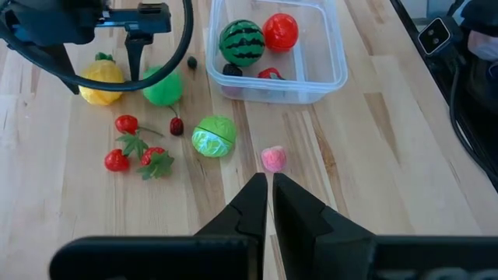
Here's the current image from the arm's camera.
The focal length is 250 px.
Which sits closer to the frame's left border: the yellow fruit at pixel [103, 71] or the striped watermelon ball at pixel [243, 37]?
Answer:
the yellow fruit
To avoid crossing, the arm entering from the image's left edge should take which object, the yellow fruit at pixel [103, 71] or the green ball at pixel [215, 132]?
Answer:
the yellow fruit
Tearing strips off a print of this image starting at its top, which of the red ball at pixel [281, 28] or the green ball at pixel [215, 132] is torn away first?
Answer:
the red ball
